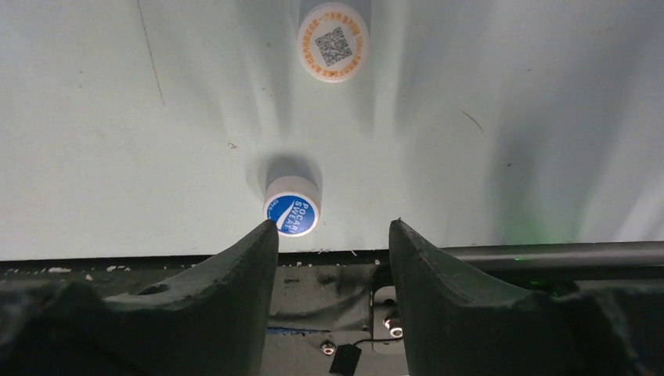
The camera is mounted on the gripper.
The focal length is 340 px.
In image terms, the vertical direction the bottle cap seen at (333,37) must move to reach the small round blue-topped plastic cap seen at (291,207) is down.
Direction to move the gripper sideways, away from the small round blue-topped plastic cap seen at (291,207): right.
